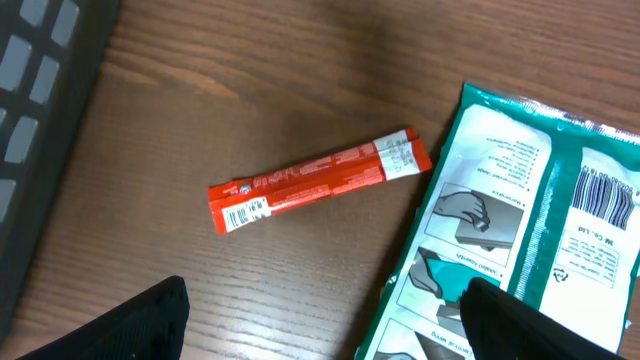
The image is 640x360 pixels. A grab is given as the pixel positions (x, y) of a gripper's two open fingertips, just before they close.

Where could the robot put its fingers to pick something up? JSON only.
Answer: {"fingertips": [[324, 148], [337, 204]]}

